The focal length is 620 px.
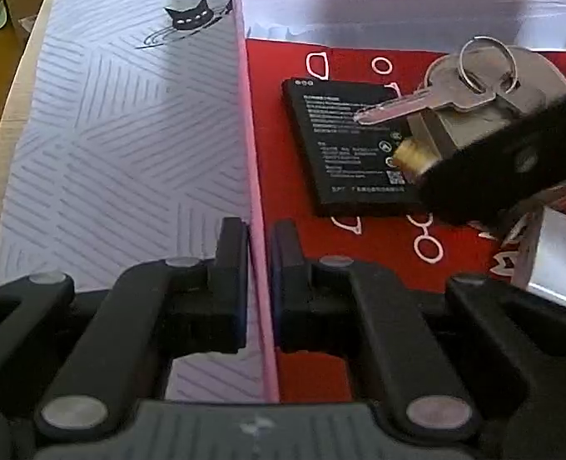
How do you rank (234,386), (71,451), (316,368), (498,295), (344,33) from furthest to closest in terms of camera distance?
(344,33) → (234,386) → (316,368) → (498,295) → (71,451)

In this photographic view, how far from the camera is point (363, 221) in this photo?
220 mm

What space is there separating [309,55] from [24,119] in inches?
5.46

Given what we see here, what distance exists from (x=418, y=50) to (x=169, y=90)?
0.122 meters

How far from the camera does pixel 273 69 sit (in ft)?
0.845

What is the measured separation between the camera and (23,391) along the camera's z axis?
0.246 ft

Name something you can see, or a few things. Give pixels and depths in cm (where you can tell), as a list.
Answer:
- beige oval case [498,118]
- flat black battery [348,147]: 22.6 cm

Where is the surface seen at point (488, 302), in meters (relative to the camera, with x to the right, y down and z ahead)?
(0.029, 0.011, 0.085)

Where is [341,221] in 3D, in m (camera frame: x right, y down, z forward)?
(0.021, -0.003, 0.219)

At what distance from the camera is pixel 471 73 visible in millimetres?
233

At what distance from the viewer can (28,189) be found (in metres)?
0.252

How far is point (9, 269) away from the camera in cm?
23.1

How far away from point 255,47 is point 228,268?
181 millimetres

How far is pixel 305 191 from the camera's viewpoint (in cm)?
22.6

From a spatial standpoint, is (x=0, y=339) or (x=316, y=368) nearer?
(x=0, y=339)

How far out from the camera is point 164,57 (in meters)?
0.296

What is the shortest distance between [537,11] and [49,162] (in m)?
0.245

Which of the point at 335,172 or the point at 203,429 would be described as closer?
the point at 203,429
